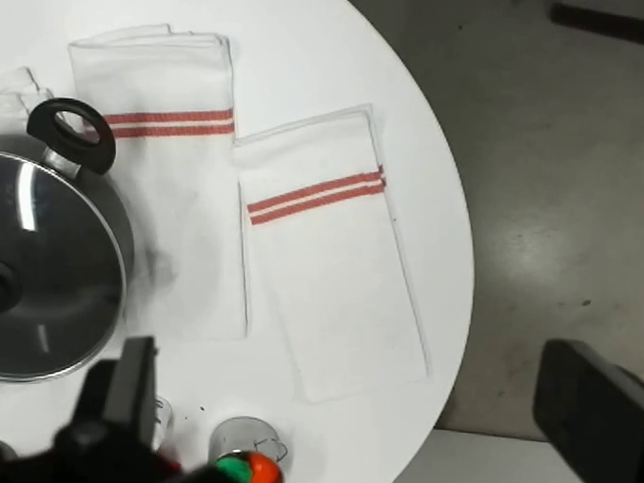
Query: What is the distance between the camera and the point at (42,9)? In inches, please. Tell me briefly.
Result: The point at (42,9) sits 25.4 inches from the camera.
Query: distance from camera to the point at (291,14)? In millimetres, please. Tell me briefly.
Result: Seen from the camera, the point at (291,14) lies at a depth of 671 millimetres.
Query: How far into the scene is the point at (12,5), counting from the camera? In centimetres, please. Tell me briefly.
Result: The depth of the point at (12,5) is 64.1 centimetres.
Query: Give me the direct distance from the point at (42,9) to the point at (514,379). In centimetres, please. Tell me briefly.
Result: The point at (42,9) and the point at (514,379) sit about 151.7 centimetres from each other.
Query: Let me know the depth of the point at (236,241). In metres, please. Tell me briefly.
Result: Seen from the camera, the point at (236,241) lies at a depth of 0.752 metres.
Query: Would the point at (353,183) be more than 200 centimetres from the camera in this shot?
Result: No
